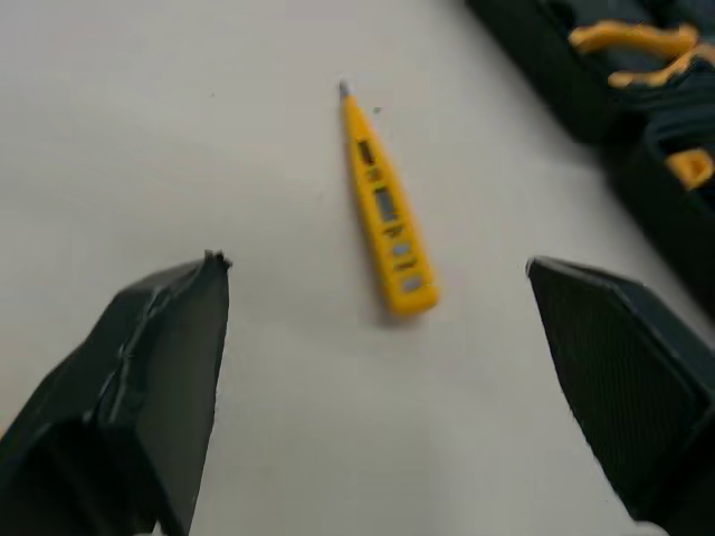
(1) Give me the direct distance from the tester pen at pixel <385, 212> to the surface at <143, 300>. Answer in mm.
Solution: 122
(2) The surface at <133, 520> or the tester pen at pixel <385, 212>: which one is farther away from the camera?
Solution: tester pen at pixel <385, 212>
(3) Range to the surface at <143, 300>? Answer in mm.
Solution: 67
